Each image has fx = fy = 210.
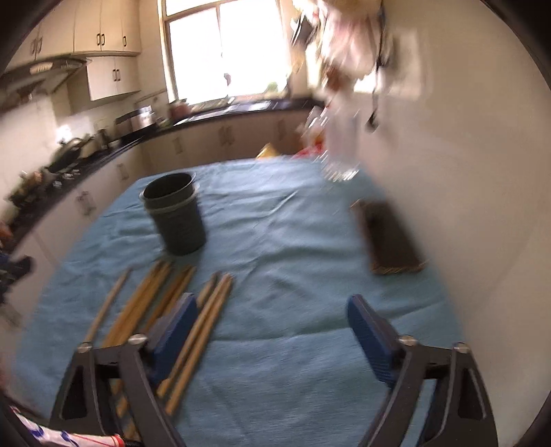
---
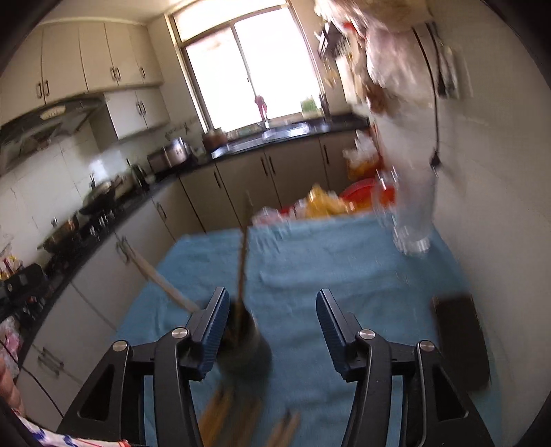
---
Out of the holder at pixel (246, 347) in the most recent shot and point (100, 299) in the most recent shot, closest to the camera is the holder at pixel (246, 347) in the most recent shot.
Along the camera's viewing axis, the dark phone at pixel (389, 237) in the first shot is 0.269 meters out.
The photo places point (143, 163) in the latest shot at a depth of 1.744 meters.
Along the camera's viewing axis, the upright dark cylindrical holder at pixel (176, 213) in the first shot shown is 0.252 meters out.
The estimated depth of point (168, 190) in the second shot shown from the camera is 1.404 meters.
